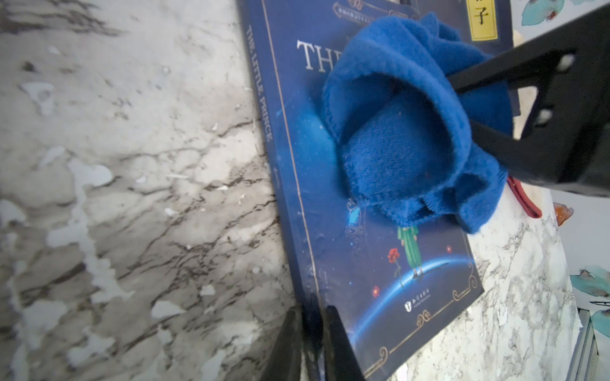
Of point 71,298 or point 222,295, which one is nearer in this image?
point 71,298

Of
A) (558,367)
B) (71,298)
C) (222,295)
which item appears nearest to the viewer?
(71,298)

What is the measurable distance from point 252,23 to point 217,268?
3.90 inches

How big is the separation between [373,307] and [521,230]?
0.296m

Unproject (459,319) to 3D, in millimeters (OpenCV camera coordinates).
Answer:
(123, 97, 172)

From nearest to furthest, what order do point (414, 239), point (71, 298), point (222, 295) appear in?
point (71, 298), point (222, 295), point (414, 239)

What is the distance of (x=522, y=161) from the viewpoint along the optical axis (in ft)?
0.306

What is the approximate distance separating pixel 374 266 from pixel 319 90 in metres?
0.093

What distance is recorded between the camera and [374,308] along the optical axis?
0.116 meters

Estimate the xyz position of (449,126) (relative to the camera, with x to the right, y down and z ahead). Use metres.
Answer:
(0.053, -0.023, 0.080)

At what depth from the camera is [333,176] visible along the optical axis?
0.357 ft

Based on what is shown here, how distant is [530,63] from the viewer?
0.097 meters

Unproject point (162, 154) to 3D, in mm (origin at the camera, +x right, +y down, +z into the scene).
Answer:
(-53, -13, 78)

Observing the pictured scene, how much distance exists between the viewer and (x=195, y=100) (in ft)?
0.283

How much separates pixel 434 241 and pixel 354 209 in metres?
0.080

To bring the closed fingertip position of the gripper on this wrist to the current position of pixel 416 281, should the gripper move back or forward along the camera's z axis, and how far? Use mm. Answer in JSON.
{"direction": "forward", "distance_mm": 43}

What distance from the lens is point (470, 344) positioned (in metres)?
0.177

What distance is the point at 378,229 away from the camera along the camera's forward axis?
0.403 ft

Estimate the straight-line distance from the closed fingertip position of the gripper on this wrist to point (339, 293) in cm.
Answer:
1.9

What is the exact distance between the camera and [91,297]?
0.064 m

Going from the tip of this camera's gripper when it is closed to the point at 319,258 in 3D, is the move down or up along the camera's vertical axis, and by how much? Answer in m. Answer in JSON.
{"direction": "up", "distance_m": 0.021}

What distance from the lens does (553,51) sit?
9.0cm

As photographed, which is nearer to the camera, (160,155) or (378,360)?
(160,155)

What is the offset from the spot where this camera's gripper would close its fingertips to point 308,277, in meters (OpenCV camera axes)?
(0.001, -0.014, 0.002)

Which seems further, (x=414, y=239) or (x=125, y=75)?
(x=414, y=239)

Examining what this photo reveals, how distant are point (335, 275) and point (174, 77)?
4.16 inches

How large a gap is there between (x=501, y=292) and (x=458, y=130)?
0.241m
